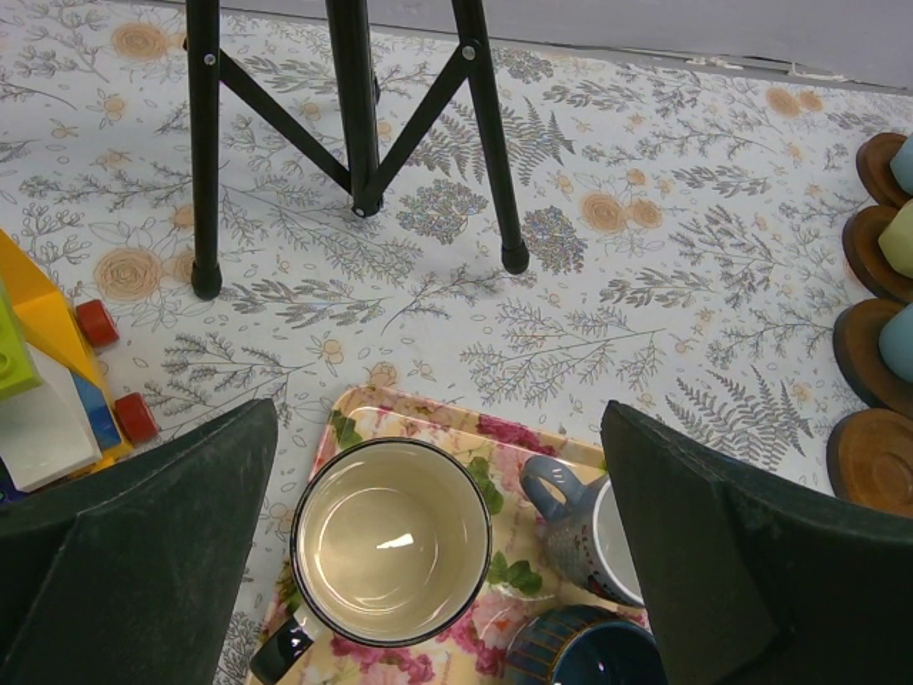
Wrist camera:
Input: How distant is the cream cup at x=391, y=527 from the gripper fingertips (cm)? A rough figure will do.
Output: 20 cm.
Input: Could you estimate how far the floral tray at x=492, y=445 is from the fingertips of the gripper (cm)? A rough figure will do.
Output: 22 cm.
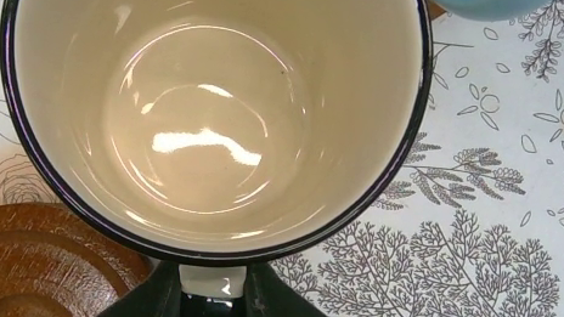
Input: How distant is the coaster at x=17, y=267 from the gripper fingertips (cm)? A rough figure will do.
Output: 8 cm.
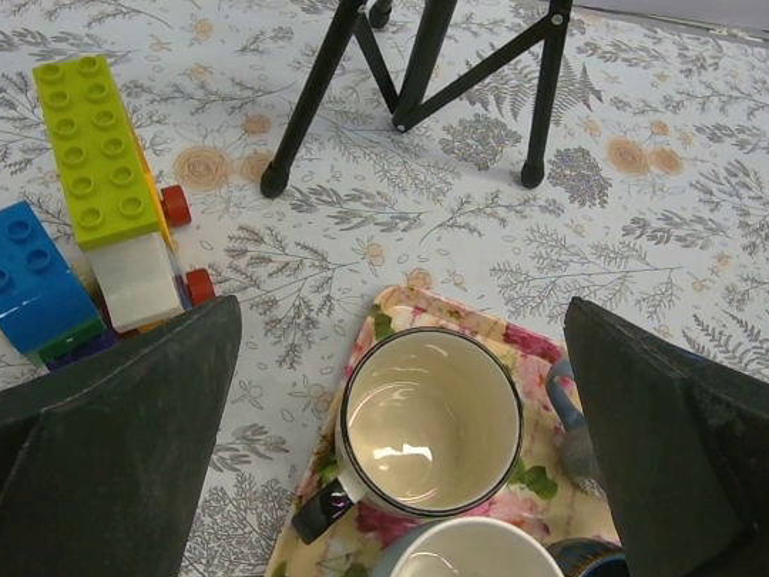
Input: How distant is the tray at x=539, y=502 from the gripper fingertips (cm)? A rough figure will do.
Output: 25 cm.
